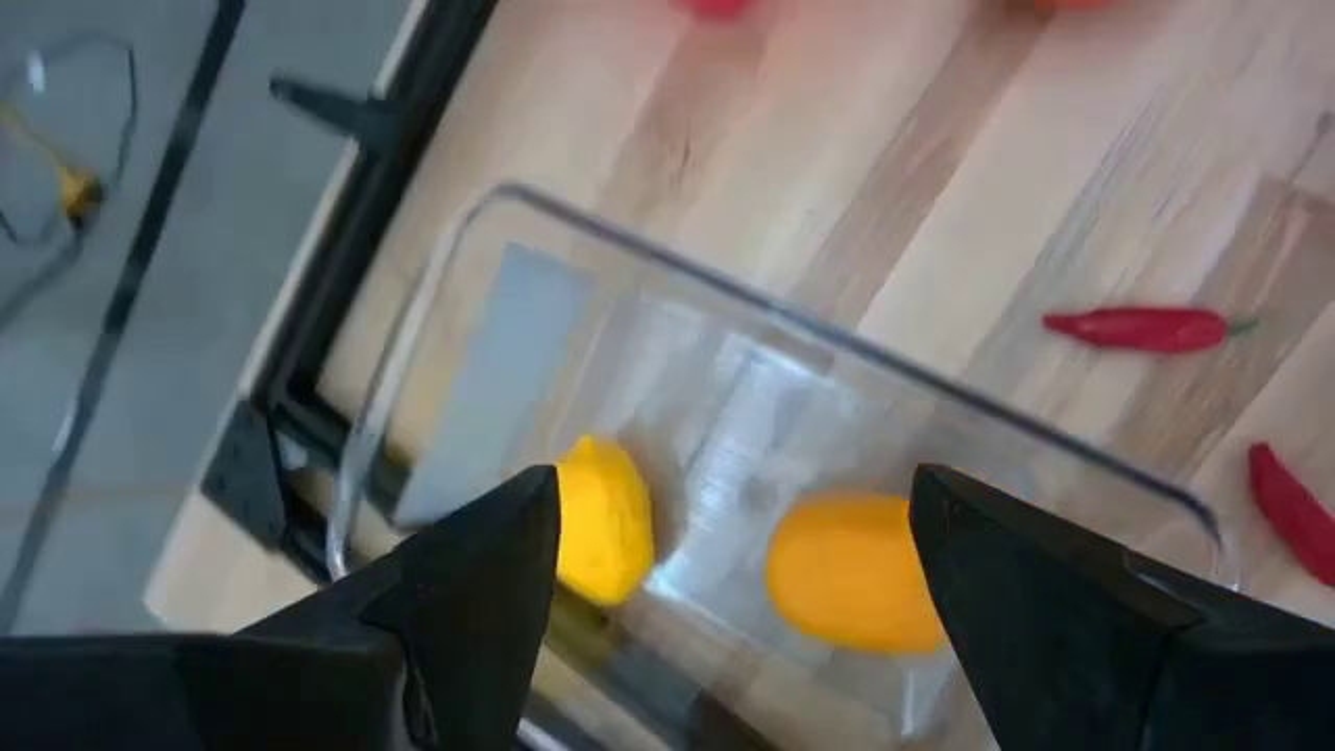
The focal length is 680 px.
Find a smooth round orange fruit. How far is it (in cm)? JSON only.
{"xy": [845, 580], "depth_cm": 22.9}
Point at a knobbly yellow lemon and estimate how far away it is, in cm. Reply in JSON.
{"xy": [605, 553], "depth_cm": 26.8}
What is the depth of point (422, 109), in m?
0.32
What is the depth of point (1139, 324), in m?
0.24
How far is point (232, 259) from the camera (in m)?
1.44
